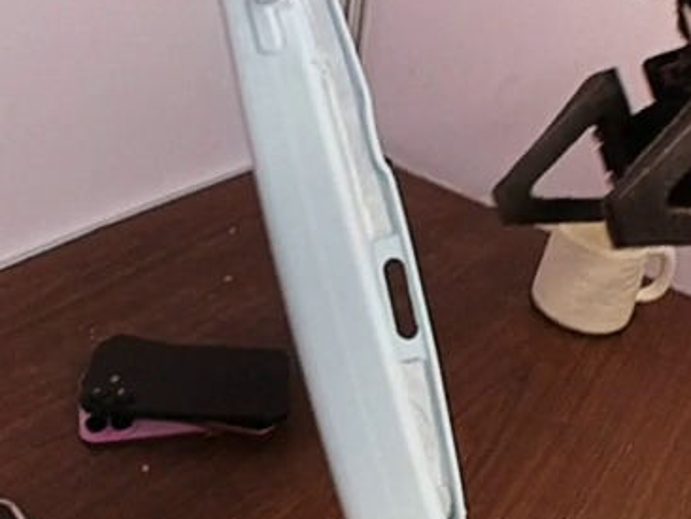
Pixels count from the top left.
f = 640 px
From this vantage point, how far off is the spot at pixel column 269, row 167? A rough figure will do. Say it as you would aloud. eight centimetres
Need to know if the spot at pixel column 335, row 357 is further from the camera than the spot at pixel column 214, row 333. no
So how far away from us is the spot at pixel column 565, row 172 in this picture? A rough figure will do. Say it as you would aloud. seventy-four centimetres
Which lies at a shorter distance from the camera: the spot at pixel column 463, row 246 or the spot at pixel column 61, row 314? the spot at pixel column 61, row 314
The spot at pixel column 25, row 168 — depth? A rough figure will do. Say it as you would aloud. fifty-seven centimetres
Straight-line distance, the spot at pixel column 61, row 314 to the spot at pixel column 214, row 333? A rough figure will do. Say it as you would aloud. fourteen centimetres
